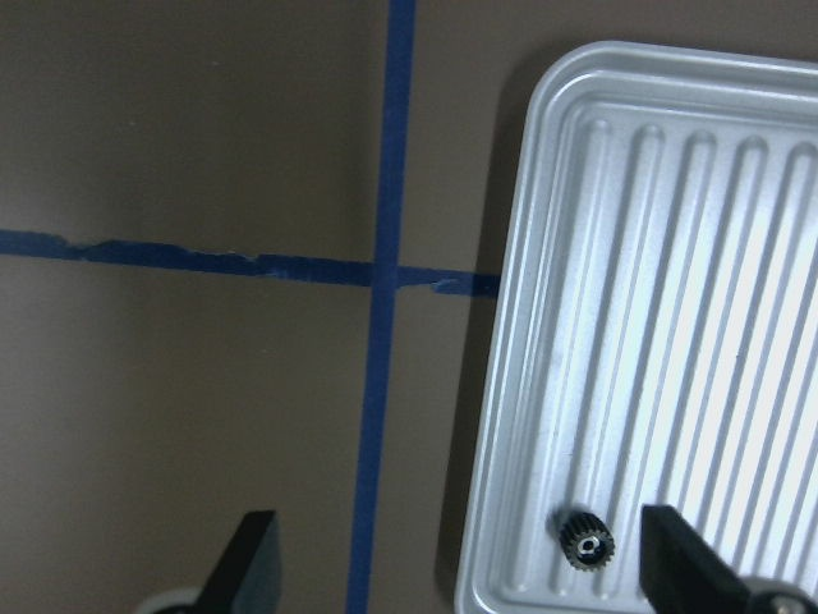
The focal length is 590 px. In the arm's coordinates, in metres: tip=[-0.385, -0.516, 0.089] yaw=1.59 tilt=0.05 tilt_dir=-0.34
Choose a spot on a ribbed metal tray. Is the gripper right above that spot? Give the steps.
Ribbed metal tray: at (663, 321)
Where the gripper would land: (443, 406)
Offset right in the picture ≈ 0.092 m
Offset up in the picture ≈ 0.035 m
Picture right, in the arm's axes = (cos(yaw), sin(yaw)) = (cos(1.59), sin(1.59)) = (-0.019, 1.000)
Picture up, in the arm's axes = (-sin(yaw), cos(yaw)) = (-1.000, -0.019)
Move = offset right × picture right + offset up × picture up = 0.092 × (-0.019, 1.000) + 0.035 × (-1.000, -0.019) = (-0.037, 0.091) m
Goal = tip + move = (-0.385, -0.516) + (-0.037, 0.091) = (-0.422, -0.425) m
Distance to move = √((-0.037)² + 0.091²) = 0.098 m
Lined up (within 0.02 m)? 0.098 ≥ 0.02, so no
